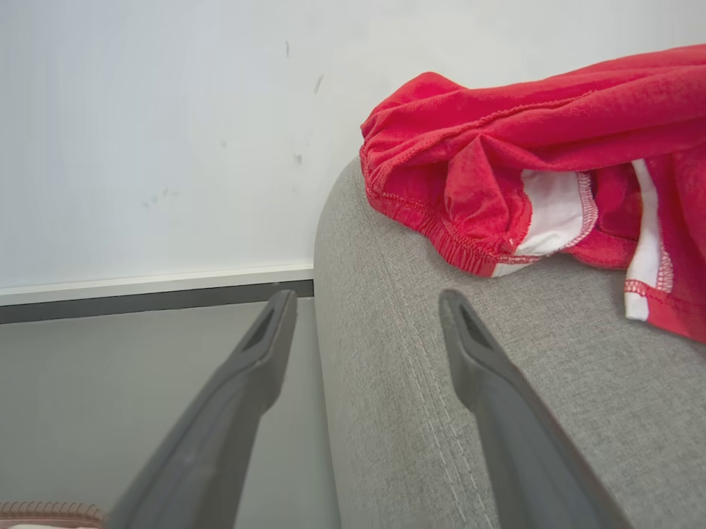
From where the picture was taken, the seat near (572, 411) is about 118 mm away.
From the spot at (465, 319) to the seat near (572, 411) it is 66 mm.
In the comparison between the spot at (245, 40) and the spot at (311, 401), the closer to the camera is the spot at (245, 40).
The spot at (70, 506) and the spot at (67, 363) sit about 316 mm from each other.
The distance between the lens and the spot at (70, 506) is 265 mm.
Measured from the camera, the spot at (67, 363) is 515 mm away.
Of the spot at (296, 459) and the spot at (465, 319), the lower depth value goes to the spot at (465, 319).
